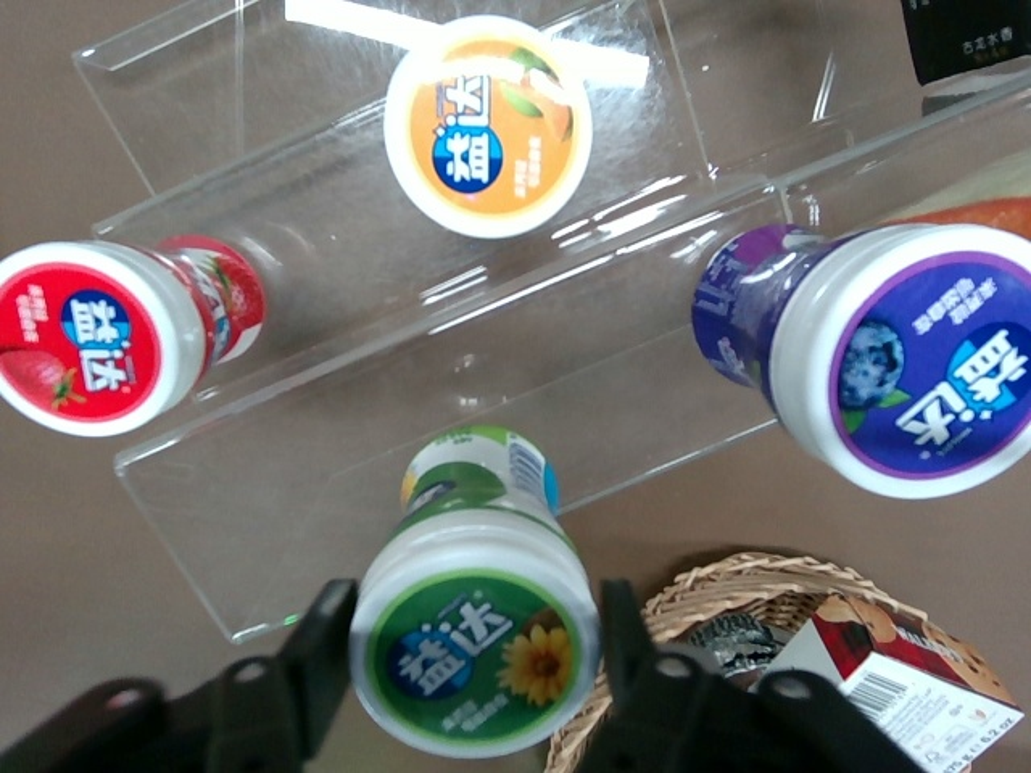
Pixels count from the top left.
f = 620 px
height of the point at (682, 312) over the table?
Relative to the table, the height of the point at (682, 312) is 5.8 in.
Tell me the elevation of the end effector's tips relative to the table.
To bring its tips level with the table, the hand must descend 8.2 in.
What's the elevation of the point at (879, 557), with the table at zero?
Measured up from the table, the point at (879, 557) is at 0.0 in.
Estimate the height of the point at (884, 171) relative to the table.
Relative to the table, the height of the point at (884, 171) is 5.8 in.
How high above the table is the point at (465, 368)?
The point at (465, 368) is 5.7 in above the table.
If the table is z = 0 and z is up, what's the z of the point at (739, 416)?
Relative to the table, the height of the point at (739, 416) is 5.7 in.
